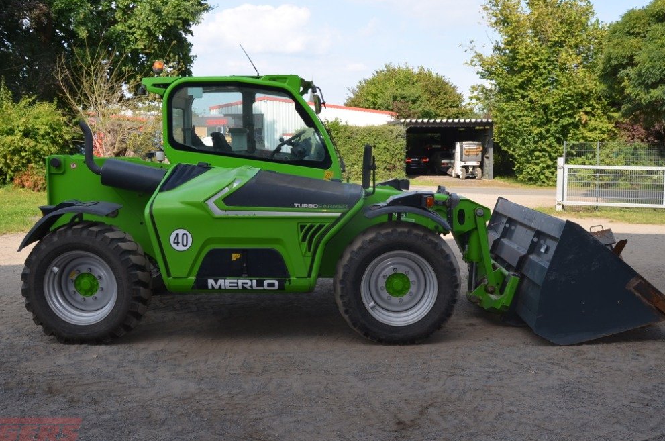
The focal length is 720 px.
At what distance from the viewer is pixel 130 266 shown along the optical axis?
5676 millimetres

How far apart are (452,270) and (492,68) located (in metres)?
30.9

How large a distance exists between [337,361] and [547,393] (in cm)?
154

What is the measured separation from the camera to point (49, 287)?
5.82 meters

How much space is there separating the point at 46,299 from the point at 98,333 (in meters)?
0.51

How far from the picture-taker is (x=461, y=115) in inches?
2158

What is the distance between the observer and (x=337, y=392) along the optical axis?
4.76 metres

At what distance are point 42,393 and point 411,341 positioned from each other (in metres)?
2.75

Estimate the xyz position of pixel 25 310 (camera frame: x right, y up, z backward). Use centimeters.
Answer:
(-302, -88, -714)

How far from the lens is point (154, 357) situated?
5.56 meters

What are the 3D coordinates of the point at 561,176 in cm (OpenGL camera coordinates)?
(597, 114, -1884)

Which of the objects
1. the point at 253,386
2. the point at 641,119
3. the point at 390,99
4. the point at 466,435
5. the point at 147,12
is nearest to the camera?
the point at 466,435

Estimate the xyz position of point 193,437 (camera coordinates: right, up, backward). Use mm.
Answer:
(-764, -1196, -4013)

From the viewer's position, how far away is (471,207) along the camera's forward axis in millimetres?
6242

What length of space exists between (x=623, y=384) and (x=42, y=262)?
441 cm

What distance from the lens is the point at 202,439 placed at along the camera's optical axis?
13.1 feet

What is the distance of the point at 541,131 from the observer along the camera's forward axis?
32606mm

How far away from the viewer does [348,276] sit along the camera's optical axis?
5.63 metres

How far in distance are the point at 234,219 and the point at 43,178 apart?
1723cm

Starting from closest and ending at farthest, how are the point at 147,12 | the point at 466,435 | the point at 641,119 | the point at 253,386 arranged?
the point at 466,435, the point at 253,386, the point at 641,119, the point at 147,12

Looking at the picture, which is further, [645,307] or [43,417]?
[645,307]

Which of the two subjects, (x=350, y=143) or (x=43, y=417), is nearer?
(x=43, y=417)

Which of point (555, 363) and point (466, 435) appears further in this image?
point (555, 363)
